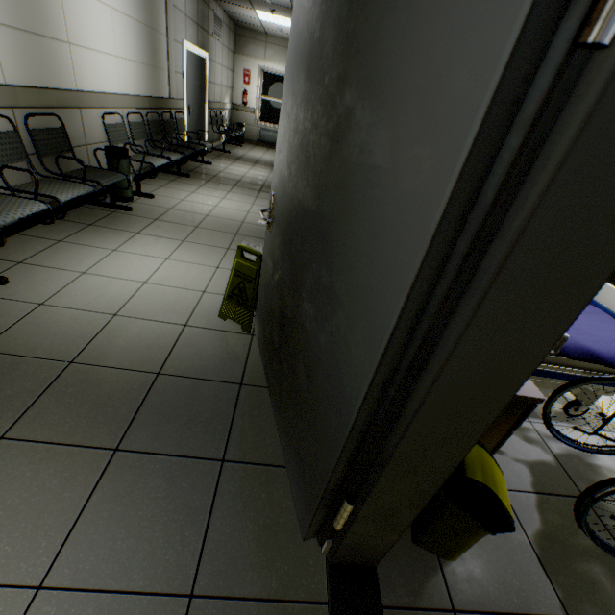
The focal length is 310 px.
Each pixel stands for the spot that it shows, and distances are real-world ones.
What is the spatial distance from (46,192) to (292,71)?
2576 millimetres

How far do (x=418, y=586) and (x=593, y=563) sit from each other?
917 mm

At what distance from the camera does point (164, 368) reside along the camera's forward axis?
6.30 feet

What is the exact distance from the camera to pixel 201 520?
129cm

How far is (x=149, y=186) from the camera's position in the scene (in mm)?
4938

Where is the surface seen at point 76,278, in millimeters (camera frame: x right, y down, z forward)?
(-1899, -241, 2527)

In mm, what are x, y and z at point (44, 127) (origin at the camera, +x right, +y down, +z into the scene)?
(-2729, -1871, 3193)

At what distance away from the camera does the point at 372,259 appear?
30.0 inches

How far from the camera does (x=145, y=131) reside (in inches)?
200

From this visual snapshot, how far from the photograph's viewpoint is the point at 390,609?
3.82 ft

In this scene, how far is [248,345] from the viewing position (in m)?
2.24

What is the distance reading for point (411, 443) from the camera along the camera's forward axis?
31.4 inches

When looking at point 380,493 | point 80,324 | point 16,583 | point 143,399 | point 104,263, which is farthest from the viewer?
point 104,263

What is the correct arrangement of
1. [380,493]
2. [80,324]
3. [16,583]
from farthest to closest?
[80,324] > [16,583] > [380,493]

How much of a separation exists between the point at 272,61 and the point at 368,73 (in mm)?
12529

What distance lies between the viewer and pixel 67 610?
1.01 meters

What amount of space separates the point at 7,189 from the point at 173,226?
149 cm

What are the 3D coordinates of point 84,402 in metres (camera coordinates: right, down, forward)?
(-1.18, 0.50, 1.63)

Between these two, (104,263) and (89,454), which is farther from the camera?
(104,263)

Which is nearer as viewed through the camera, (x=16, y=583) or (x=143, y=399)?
(x=16, y=583)

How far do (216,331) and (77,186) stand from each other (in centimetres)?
215

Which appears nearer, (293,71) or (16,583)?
(16,583)

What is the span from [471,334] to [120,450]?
5.27ft
